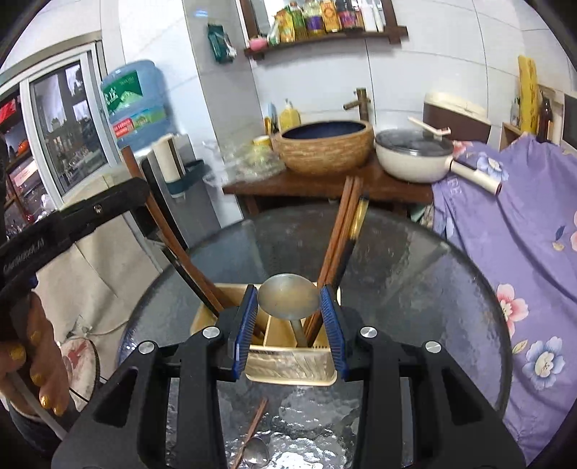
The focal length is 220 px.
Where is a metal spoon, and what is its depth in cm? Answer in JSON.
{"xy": [289, 298], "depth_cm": 12.2}
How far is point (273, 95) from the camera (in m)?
1.005
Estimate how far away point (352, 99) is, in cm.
88.3
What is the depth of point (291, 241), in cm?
52.9
